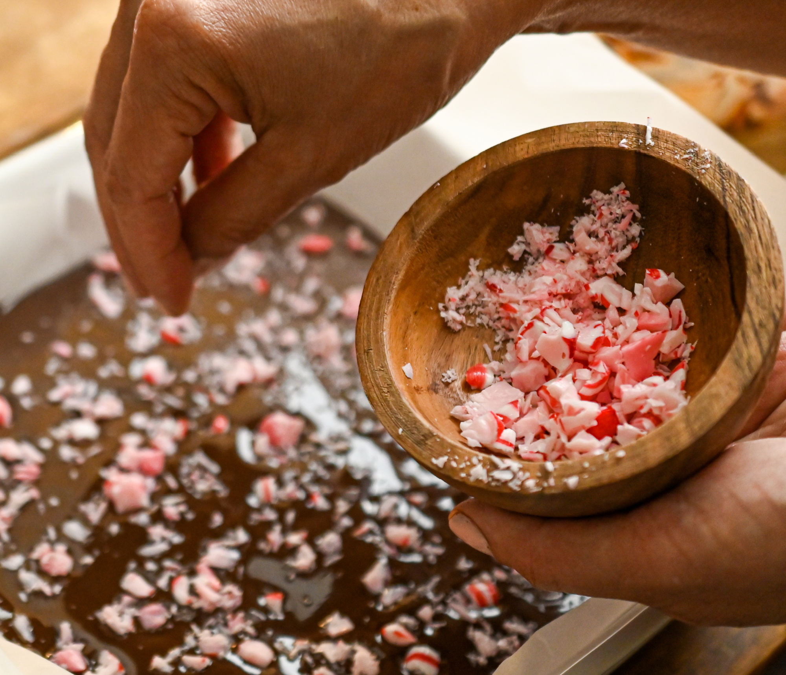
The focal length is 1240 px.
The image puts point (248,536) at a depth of 394 mm.
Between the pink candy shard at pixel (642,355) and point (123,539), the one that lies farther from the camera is point (123,539).
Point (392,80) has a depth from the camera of 343 mm.
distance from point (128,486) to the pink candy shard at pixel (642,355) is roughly 183 mm
